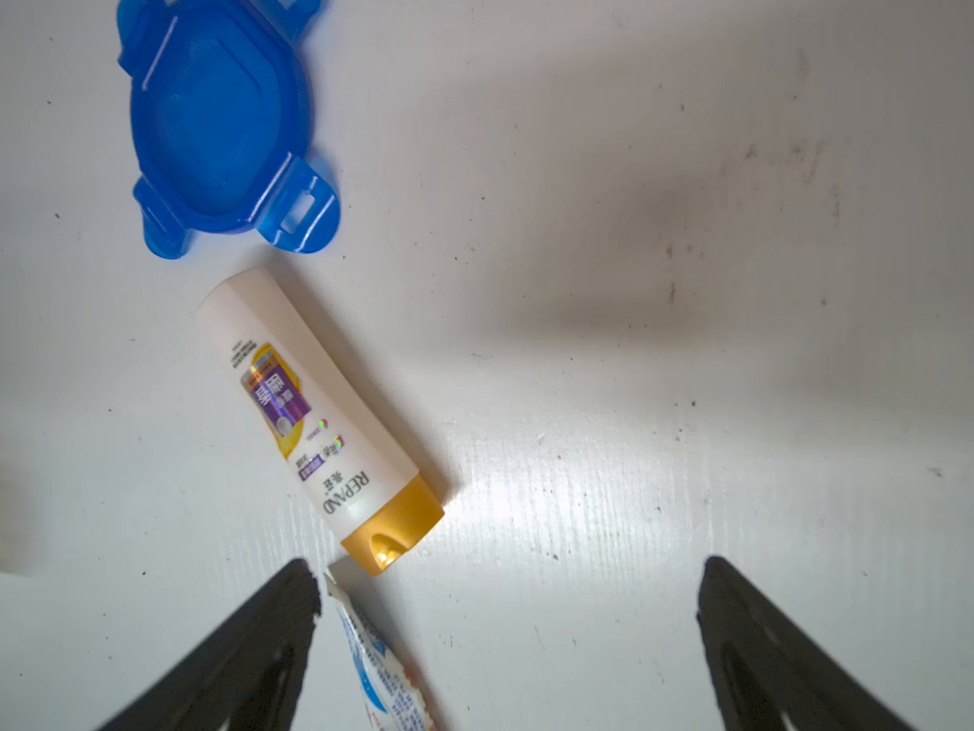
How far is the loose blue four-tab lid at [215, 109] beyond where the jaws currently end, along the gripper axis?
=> It's 13.0 centimeters.
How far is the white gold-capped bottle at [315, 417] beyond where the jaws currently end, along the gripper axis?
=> It's 7.1 centimeters.
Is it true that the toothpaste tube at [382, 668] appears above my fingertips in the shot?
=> No.
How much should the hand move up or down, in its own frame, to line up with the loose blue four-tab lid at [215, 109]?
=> You'd move 8.9 centimeters up.
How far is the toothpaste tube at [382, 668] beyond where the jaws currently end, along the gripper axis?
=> It's 4.4 centimeters.
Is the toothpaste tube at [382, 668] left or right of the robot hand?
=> Left for the toothpaste tube at [382, 668].
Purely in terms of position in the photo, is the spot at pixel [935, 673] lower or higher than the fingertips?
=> The spot at pixel [935, 673] is lower in the photo.
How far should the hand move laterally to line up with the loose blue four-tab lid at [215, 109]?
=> 11.7 centimeters to the left, roughly.
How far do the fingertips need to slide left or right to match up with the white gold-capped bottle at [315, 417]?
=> Looks like 7.1 centimeters to the left.
